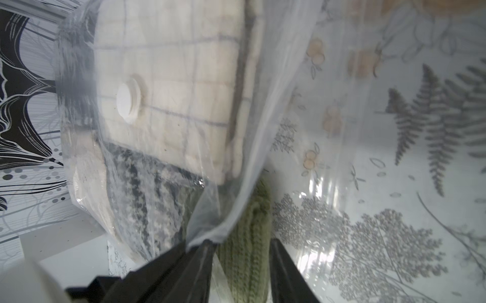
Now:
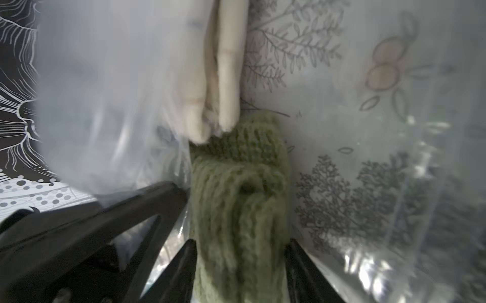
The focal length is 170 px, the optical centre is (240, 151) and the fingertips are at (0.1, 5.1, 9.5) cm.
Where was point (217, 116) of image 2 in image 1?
[231, 168]
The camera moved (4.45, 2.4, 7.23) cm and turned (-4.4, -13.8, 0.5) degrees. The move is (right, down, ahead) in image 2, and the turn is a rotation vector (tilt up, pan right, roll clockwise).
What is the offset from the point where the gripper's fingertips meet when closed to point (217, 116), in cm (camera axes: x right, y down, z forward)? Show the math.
Match in image 1: (231, 168)
Lens distortion: small
Without the rotation = (231, 168) rotated by (4.4, 13.8, -0.5) degrees = (272, 155)
Shift in x = 272 - 217 = 55 px
Pixels from centre = 272 - 240 = 32 px
Depth = (focal length · move right - pixels from centre · move ahead) / shift = (170 · 4.45 - 32 · 7.23) / 55 = (756.5 - 231.36) / 55 = 525.14 / 55 = 9.5 cm
Right of the camera ≈ -1.3 cm
Down from the camera ≈ -1.8 cm
Offset = (right, down, depth) - fingertips = (-1.3, -1.8, 9.5) - (0.1, 5.1, 9.5) = (-1.4, -6.9, 0.0) cm
Between the fingers? no
